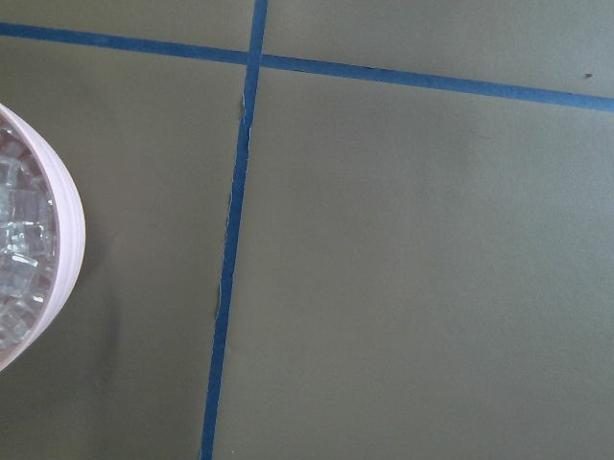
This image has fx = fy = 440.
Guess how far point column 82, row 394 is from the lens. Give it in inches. 14.1 in.
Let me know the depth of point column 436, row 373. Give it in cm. Estimated at 35.7 cm.
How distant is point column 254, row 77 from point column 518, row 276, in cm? Best guess: 26.2 cm.
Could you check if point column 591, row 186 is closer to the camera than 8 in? no
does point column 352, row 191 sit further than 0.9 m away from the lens no
